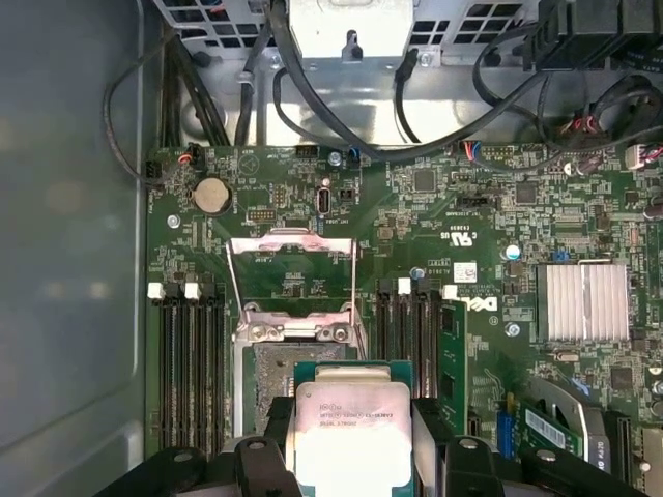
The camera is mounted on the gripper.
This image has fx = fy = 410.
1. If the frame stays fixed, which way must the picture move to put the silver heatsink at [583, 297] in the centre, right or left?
left
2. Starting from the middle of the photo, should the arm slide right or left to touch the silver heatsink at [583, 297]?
right
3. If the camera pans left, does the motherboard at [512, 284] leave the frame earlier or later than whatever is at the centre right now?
earlier
